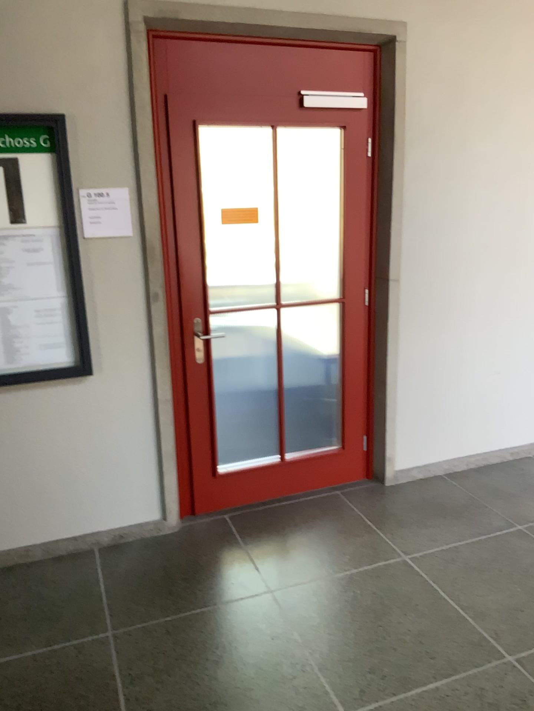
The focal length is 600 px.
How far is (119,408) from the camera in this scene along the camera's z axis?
2871 mm

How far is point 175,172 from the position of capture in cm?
274

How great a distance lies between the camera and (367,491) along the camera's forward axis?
340cm

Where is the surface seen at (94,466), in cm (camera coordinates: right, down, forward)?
(-83, 58, 289)

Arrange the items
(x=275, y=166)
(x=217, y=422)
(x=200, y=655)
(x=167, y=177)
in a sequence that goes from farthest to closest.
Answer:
(x=217, y=422) > (x=275, y=166) > (x=167, y=177) > (x=200, y=655)

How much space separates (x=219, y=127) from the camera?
9.18 ft

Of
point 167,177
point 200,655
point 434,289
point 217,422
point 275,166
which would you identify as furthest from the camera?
point 434,289

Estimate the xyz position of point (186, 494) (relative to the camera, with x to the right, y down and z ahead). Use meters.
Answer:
(-0.42, 0.78, 3.15)

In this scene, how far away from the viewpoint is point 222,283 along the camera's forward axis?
9.75 ft

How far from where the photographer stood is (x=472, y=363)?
3.57 metres

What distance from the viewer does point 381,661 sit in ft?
7.09

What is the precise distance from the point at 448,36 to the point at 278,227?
133cm

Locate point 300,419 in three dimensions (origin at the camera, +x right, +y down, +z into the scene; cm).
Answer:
(19, 40, 331)

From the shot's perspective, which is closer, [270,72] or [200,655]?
[200,655]

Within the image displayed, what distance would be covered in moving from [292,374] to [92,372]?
105 centimetres

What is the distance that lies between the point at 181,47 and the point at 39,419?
1.81 metres

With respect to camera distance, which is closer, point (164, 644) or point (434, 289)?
point (164, 644)

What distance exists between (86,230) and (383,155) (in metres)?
1.56

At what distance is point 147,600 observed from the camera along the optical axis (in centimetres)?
252

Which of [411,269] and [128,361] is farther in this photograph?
[411,269]

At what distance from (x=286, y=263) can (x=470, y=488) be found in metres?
1.65

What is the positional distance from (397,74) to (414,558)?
92.7 inches

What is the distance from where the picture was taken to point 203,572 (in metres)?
2.69
